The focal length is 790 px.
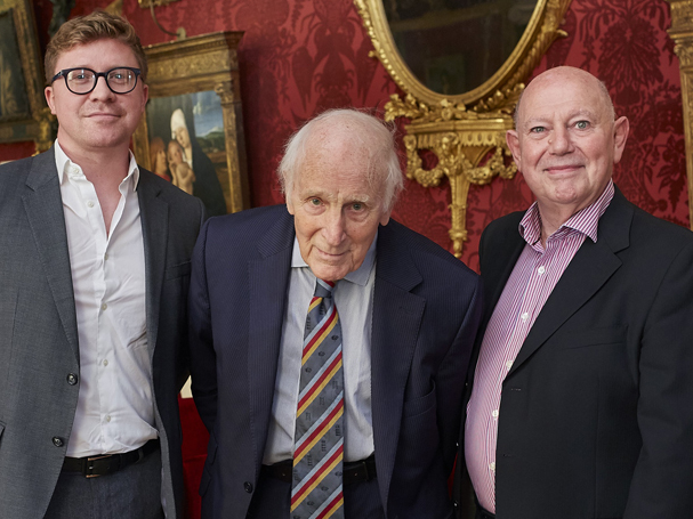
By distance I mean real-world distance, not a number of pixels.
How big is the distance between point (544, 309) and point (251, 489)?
830mm

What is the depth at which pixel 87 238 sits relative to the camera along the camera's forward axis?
2.00 metres

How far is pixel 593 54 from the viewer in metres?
3.27

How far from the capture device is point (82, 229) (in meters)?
2.00

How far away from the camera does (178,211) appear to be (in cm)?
222

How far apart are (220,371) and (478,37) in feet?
7.13

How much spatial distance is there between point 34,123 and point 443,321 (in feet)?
16.6

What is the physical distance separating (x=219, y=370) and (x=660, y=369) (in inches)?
41.9

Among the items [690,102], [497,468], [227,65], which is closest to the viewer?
[497,468]

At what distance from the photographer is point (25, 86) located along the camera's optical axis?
239 inches

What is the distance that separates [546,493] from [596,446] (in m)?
0.17

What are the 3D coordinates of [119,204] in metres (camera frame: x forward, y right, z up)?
(2.05, -0.59, 0.14)

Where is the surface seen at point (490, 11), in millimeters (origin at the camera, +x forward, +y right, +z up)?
(3451, 630, 1086)

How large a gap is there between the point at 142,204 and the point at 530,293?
104 cm

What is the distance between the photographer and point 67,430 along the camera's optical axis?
74.5 inches

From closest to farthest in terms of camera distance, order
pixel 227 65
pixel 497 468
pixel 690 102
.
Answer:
pixel 497 468 → pixel 690 102 → pixel 227 65

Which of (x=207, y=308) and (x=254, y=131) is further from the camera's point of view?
(x=254, y=131)

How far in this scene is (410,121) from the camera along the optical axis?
4.05 meters

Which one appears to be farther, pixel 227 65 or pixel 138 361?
pixel 227 65

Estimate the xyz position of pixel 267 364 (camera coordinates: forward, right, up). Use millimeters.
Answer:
(1910, -191, -255)

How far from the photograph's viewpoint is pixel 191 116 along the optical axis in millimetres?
4886

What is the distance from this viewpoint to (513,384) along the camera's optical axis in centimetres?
184
